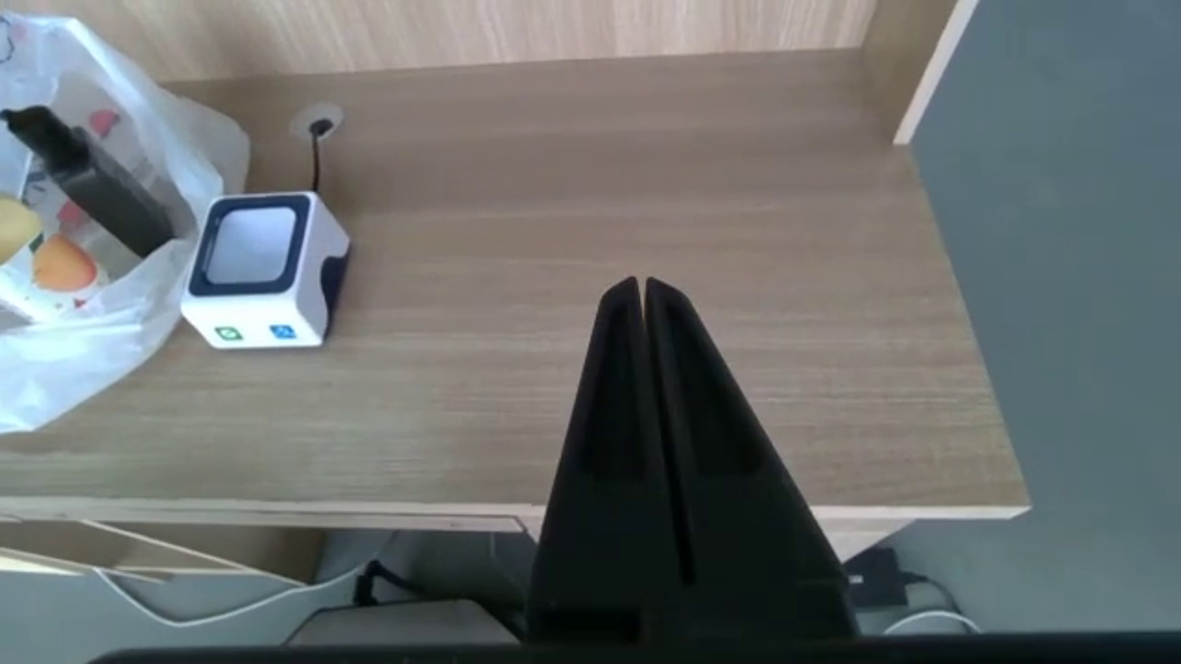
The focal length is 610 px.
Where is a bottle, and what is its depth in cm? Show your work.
Location: (83, 168)
Edge pixels: (66, 194), (107, 153)
Apparent size = sqrt((107 - 66)**2 + (194 - 153)**2) = 58 px
True size ~ 4.6 cm
Distance from the camera = focal length * true size / apparent size = 610 * 4.6 / 58 = 48.4 cm
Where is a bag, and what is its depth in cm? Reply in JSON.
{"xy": [71, 353], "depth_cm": 44.5}
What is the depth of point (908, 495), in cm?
40.7
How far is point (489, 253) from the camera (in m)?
0.52
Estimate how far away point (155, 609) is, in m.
1.04
